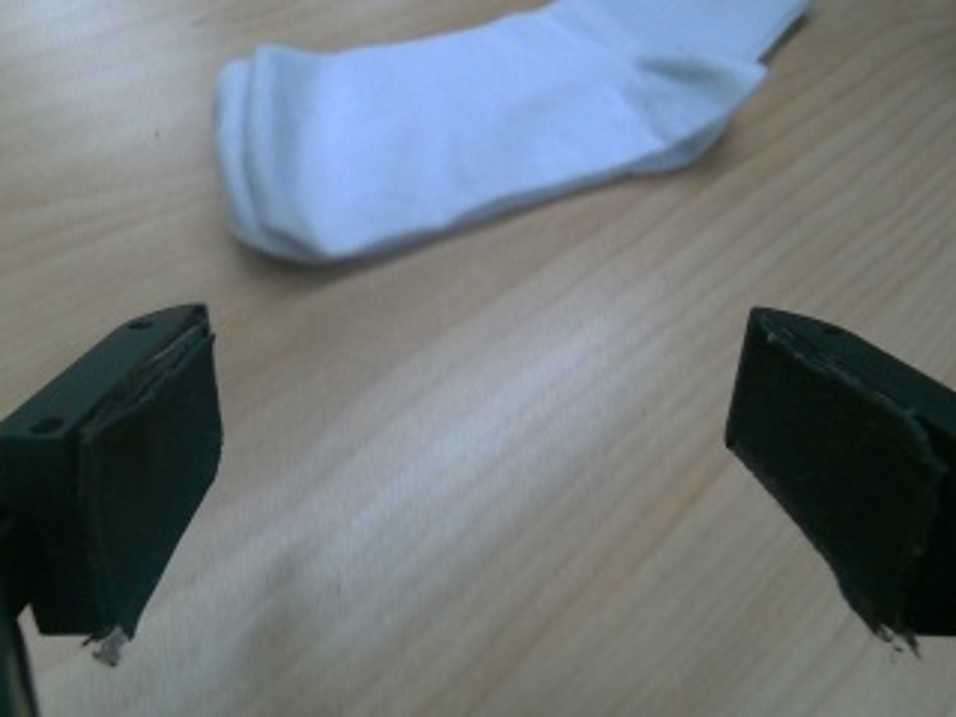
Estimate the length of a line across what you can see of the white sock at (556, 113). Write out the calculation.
Physical span: about 16.9 cm
Opposite edges: (221, 167), (758, 81)
Span in the image = sqrt((758 - 221)^2 + (167 - 81)^2) = 544 px
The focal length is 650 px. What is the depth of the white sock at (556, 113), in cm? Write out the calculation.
Depth = focal length * physical span / span in the image = 650 * 16.9 / 544 = 20.2 cm
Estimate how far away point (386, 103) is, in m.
0.21
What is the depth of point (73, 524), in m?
0.07
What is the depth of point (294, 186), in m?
0.19
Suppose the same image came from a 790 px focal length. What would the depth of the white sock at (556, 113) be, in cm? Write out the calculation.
Depth = focal length * physical span / span in the image = 790 * 16.9 / 544 = 24.5 cm
